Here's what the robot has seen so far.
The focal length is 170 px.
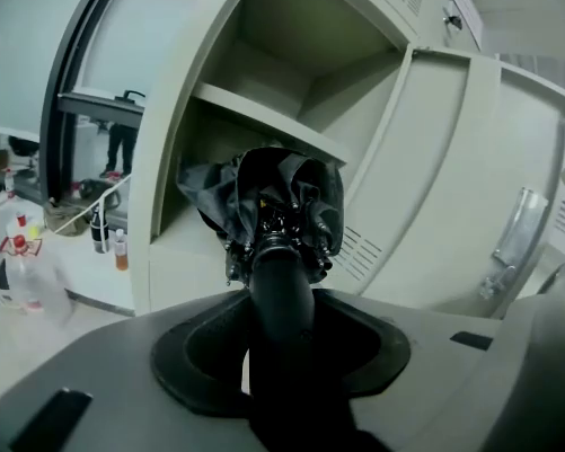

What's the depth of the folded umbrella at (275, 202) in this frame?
11.9 cm
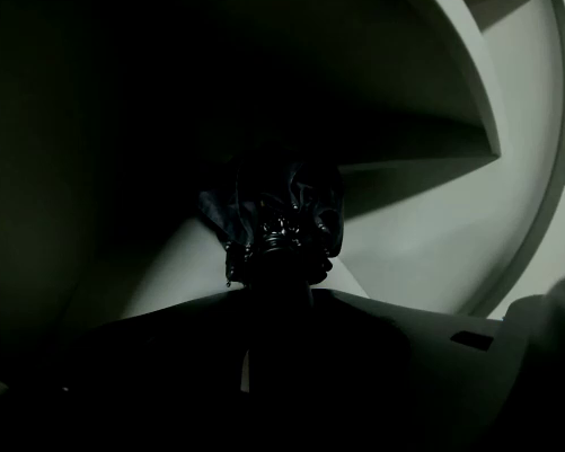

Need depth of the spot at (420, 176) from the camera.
14.7 cm
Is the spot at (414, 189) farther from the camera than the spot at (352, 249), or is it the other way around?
The spot at (352, 249)
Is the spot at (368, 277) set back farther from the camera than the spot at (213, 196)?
Yes
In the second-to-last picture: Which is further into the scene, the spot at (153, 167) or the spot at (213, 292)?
The spot at (213, 292)
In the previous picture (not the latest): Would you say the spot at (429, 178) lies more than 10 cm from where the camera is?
Yes
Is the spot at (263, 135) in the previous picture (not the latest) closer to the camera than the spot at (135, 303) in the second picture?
No
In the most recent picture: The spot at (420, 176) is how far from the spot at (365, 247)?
10.8 cm
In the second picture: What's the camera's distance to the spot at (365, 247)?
21.2 cm
